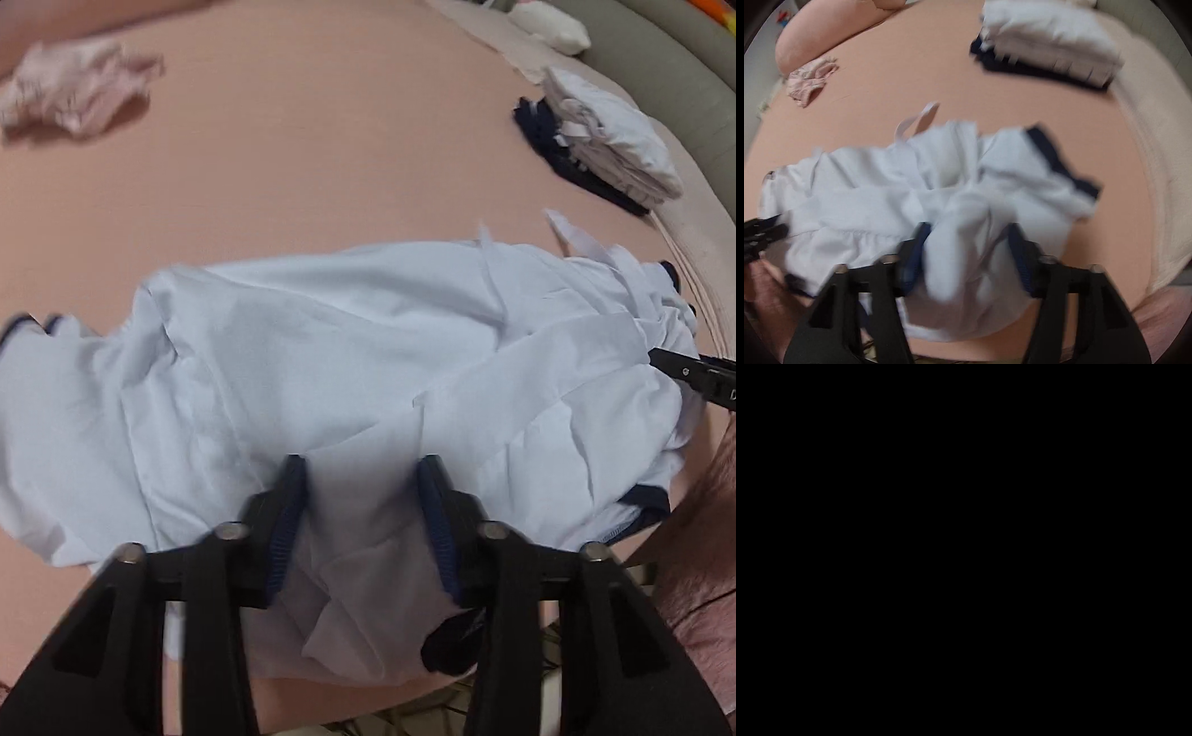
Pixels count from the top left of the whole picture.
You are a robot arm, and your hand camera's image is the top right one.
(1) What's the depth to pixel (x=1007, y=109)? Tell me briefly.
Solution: Pixel (x=1007, y=109) sits 163 mm from the camera.
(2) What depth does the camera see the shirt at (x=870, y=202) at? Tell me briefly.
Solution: In camera coordinates, the shirt at (x=870, y=202) has a depth of 126 mm.
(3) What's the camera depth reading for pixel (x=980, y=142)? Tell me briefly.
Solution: Pixel (x=980, y=142) sits 140 mm from the camera.
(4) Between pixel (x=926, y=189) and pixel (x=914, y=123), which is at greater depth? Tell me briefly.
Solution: Checking pixel (x=926, y=189) against pixel (x=914, y=123), the farther from the camera turns out to be pixel (x=914, y=123).
